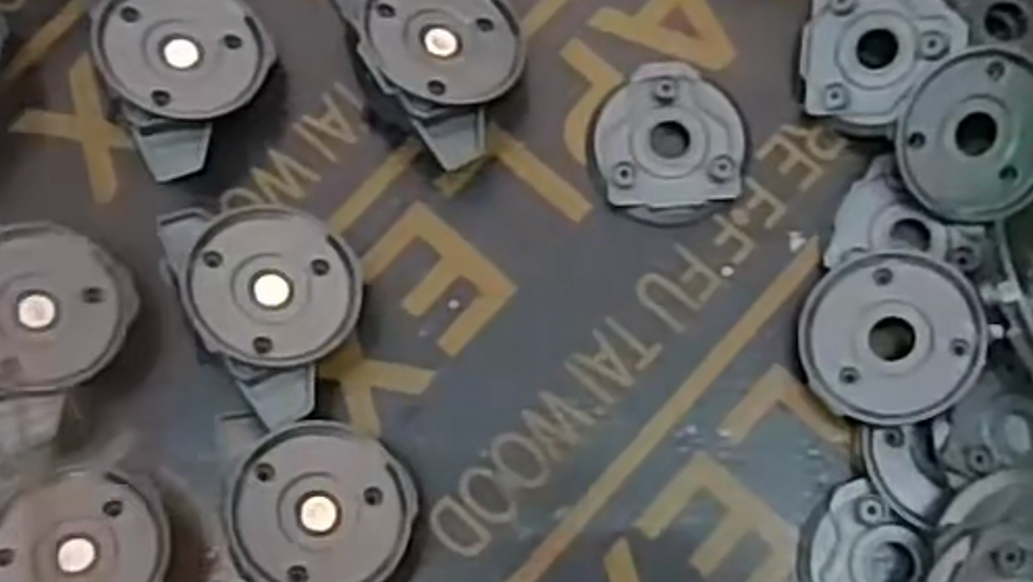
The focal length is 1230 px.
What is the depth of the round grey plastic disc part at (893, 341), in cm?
30.0
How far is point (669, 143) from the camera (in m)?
0.321
